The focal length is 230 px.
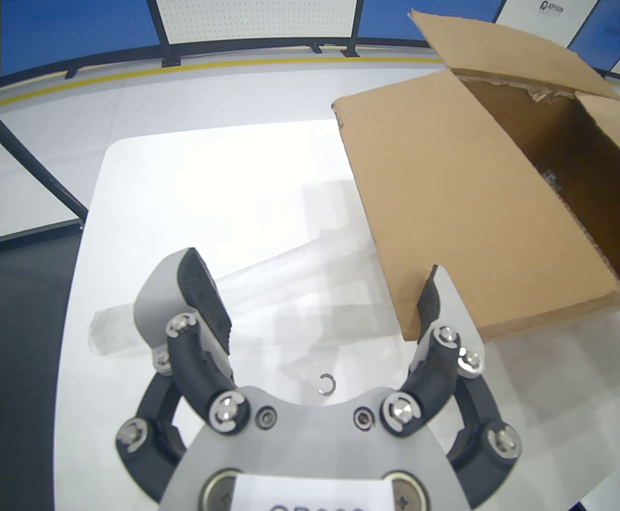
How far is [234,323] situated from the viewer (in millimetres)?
238

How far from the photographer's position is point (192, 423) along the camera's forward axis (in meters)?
0.193

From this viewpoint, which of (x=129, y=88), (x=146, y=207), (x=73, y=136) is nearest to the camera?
(x=146, y=207)

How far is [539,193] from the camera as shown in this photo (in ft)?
0.454

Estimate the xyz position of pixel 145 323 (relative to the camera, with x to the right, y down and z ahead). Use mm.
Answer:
(-61, 24, 80)

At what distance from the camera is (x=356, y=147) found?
7.17 inches

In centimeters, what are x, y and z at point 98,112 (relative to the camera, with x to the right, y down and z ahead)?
(-136.5, -90.3, 134.0)

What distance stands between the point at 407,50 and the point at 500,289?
301.5cm

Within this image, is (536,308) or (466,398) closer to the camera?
(466,398)

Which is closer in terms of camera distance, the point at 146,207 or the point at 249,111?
the point at 146,207

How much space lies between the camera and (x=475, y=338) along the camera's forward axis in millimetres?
83

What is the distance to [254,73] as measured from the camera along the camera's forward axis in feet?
5.557

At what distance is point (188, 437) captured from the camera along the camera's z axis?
0.188 m

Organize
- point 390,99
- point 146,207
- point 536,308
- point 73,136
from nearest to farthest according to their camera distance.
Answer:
1. point 536,308
2. point 390,99
3. point 146,207
4. point 73,136

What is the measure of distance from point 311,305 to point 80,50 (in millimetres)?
2492

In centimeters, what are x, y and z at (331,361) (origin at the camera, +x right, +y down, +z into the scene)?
(1.6, 10.5, 22.8)

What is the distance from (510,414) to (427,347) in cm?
24.2

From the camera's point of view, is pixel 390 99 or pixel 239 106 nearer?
pixel 390 99

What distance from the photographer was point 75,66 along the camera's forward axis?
1470 millimetres

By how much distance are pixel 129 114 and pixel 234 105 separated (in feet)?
2.119

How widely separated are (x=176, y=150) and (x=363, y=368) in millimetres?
400

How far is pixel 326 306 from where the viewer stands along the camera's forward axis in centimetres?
25.5
